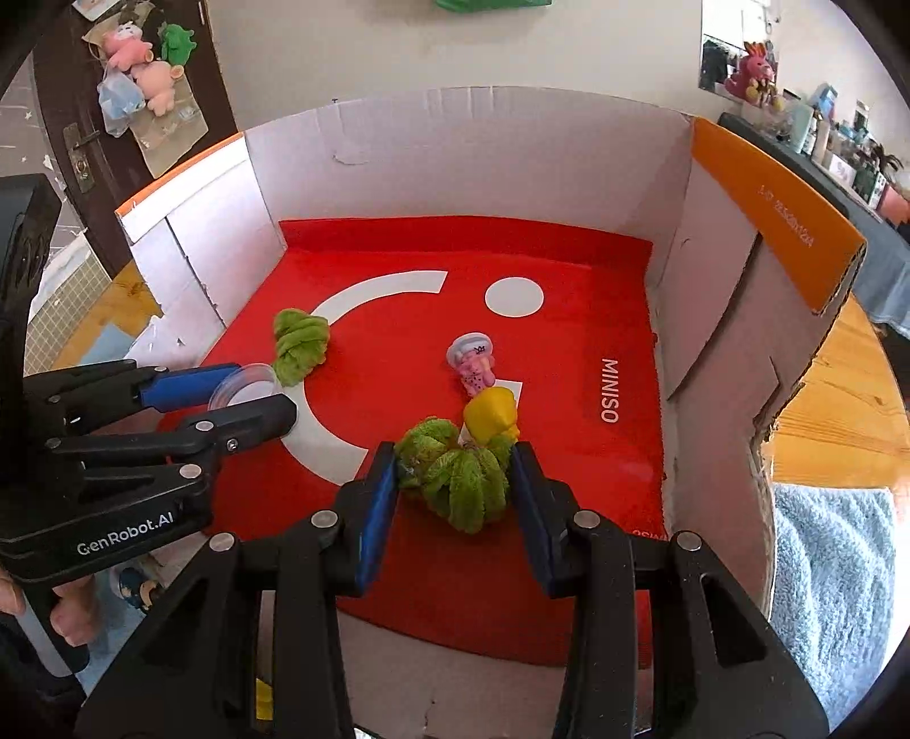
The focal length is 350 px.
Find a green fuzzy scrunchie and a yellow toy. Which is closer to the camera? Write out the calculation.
Green fuzzy scrunchie: pixel (301, 335), depth ≈ 15.5 cm
Yellow toy: pixel (491, 414), depth ≈ 12.7 cm
Compare the depths: 12.7 < 15.5
Closer: yellow toy
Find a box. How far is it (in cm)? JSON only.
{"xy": [718, 362], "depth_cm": 10.5}
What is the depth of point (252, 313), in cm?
20.8
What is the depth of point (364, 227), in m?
0.217
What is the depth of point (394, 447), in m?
0.111
